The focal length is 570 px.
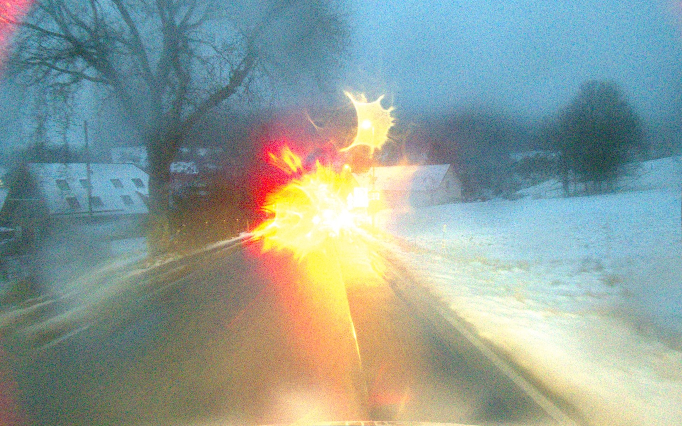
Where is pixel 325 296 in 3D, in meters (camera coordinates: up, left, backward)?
(-1.37, 0.35, -9.41)

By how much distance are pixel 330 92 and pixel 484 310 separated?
18487mm

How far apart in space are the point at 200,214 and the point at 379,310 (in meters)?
28.0

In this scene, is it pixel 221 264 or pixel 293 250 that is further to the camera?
pixel 293 250

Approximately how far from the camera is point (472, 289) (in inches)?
379

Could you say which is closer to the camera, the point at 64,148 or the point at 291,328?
the point at 291,328

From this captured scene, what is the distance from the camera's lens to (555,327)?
6.84 m

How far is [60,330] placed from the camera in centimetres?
768

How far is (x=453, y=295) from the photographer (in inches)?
371

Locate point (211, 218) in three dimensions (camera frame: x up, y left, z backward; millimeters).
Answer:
(-540, 8223, -35052)

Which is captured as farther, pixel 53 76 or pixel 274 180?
pixel 274 180

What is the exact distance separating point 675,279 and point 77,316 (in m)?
11.5

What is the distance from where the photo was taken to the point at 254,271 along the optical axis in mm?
13850

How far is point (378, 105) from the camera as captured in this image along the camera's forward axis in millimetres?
49469

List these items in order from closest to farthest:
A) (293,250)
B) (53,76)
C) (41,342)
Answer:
1. (41,342)
2. (293,250)
3. (53,76)

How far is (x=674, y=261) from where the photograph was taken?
1450 centimetres

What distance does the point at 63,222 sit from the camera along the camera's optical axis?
77076 millimetres

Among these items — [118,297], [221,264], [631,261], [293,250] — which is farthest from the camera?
[293,250]

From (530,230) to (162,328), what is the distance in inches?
1113

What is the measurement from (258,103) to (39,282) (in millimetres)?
17024

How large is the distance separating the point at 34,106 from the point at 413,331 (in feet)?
75.9

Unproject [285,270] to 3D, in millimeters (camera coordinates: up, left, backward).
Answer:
(-1362, 1446, -13436)

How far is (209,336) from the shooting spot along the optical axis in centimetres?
667
